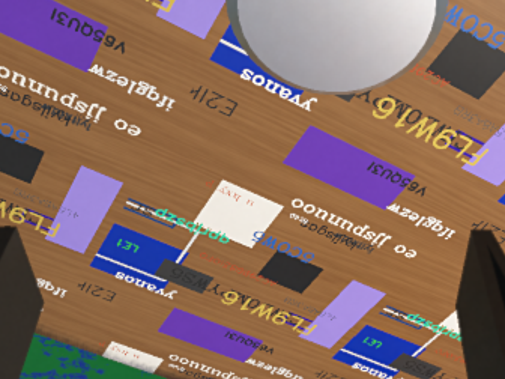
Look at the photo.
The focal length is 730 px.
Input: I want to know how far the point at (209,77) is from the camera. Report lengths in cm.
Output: Roughly 37.7 cm.
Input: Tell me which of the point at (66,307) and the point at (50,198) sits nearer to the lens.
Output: The point at (50,198).
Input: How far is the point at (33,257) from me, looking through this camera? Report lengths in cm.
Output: Roughly 48.7 cm.
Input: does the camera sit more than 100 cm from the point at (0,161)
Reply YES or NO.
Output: NO.
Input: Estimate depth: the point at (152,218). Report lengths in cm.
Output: Roughly 45.2 cm.
